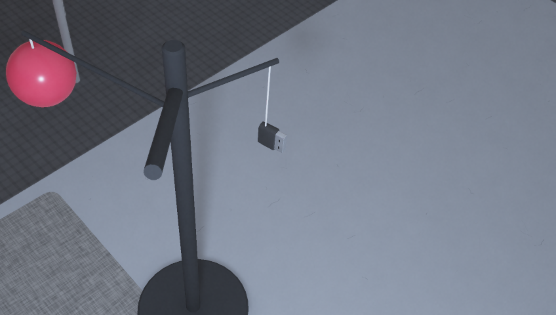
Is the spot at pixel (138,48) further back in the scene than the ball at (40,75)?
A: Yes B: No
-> A: Yes
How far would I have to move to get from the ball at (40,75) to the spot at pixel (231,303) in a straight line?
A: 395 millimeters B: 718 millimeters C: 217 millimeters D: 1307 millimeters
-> A: 395 millimeters
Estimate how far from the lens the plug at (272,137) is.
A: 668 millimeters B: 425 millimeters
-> A: 668 millimeters
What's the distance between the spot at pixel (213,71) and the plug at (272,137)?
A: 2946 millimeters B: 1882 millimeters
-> B: 1882 millimeters
